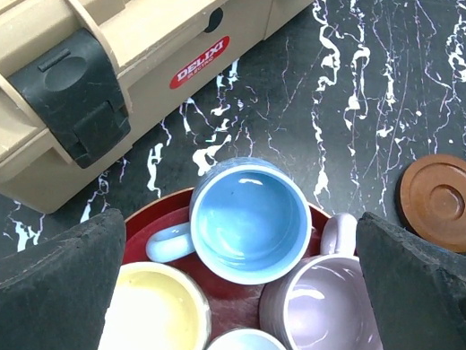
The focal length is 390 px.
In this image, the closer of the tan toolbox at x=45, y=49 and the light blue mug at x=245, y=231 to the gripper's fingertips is the tan toolbox.
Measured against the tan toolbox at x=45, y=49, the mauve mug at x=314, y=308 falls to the right in the image.
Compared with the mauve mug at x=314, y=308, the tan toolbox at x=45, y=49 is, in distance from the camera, closer.
